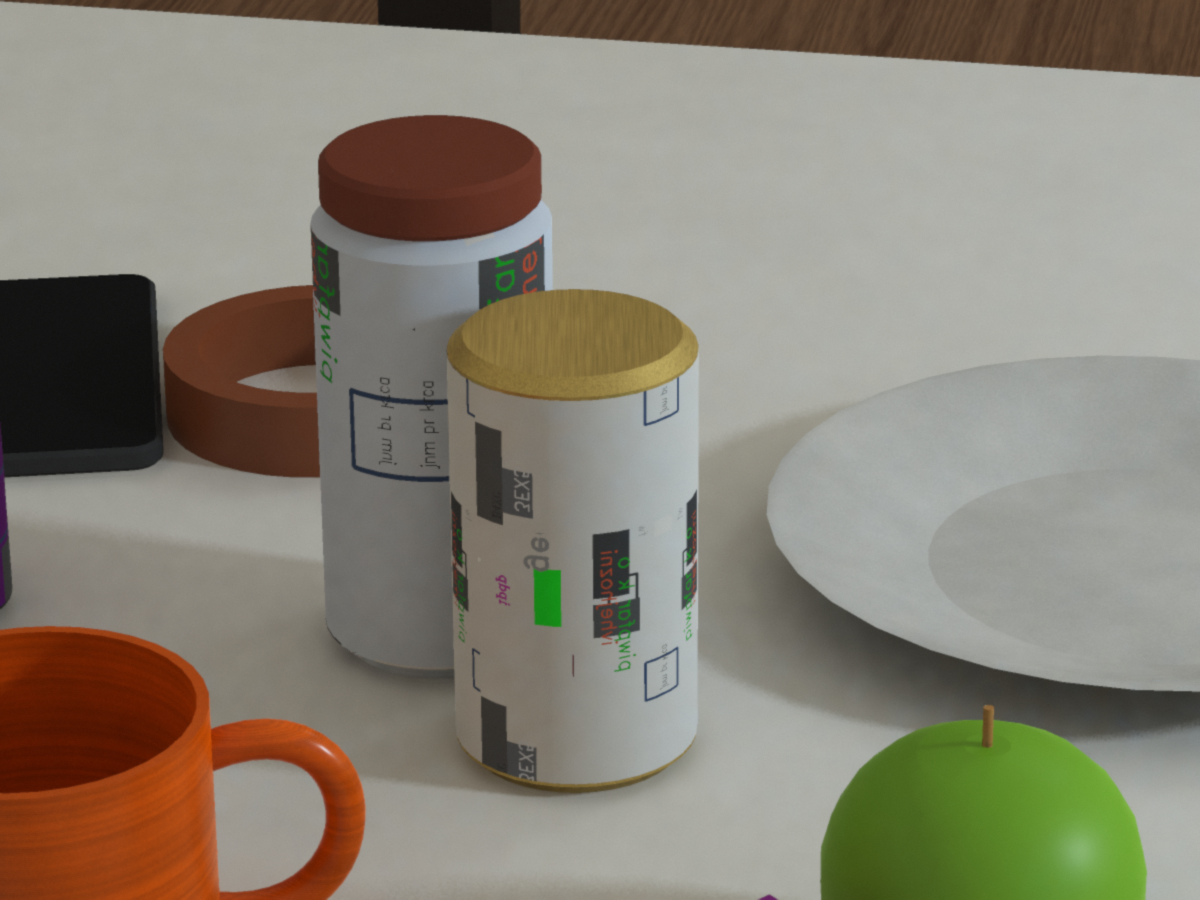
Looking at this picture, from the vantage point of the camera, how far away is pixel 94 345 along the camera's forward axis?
136.2cm

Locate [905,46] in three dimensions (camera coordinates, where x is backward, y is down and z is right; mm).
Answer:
(-3450, -337, 255)

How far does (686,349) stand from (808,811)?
0.128 m

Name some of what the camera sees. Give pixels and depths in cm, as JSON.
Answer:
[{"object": "can", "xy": [574, 538], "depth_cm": 107.1}]

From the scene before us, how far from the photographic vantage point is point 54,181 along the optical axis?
152.0cm

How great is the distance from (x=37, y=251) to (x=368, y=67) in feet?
0.716

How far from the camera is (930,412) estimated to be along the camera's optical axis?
128.8cm

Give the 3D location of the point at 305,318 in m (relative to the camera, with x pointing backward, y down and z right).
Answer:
(-1.359, -0.043, -0.097)

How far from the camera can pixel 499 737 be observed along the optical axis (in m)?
1.104

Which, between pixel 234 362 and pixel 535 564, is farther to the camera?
pixel 234 362

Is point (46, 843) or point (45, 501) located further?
point (45, 501)

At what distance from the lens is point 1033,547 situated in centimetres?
123.1

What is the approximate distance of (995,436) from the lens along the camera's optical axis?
50.62 inches

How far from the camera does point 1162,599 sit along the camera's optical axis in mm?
1199

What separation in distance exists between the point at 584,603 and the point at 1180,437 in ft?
0.928

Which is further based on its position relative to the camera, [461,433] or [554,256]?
[554,256]

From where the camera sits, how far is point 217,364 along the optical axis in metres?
1.343

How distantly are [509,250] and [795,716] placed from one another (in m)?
0.153
